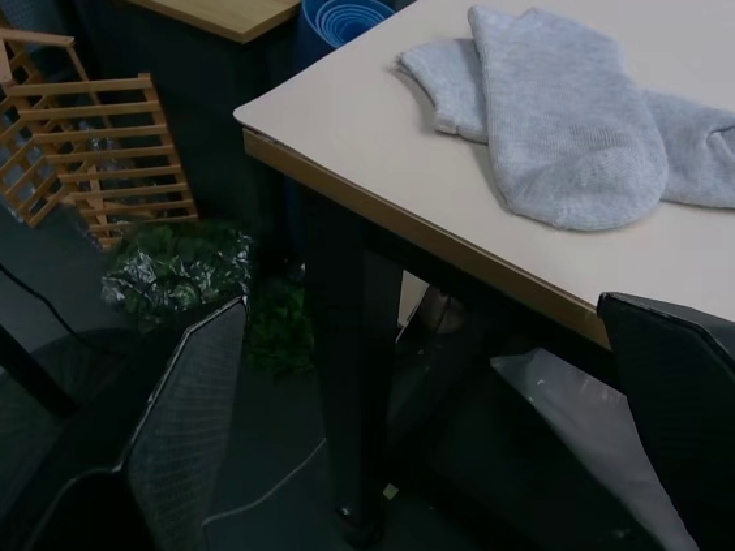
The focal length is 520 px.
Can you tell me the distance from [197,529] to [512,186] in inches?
7.49

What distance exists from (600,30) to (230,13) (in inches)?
28.50

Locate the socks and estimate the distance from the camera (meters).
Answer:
(577,140), 0.230 meters

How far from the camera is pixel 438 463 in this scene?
88.3 centimetres

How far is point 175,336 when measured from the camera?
7.6 cm

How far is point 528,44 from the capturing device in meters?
0.28

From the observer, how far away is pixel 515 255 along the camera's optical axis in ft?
0.68

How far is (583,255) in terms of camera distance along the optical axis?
0.21m

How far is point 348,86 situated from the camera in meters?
0.28

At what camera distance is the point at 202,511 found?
7.6 centimetres

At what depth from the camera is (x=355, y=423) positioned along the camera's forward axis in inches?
19.77

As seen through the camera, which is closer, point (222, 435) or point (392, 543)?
point (222, 435)

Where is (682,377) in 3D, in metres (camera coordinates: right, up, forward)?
(0.047, -0.015, 0.075)

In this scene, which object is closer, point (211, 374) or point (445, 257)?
point (211, 374)

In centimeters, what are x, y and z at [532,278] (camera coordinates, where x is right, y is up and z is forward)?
(6.6, -0.1, 20.6)

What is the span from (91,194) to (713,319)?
1.16 metres

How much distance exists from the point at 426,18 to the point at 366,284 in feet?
0.58

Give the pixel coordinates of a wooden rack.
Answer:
(67, 140)

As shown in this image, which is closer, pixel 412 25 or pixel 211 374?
pixel 211 374
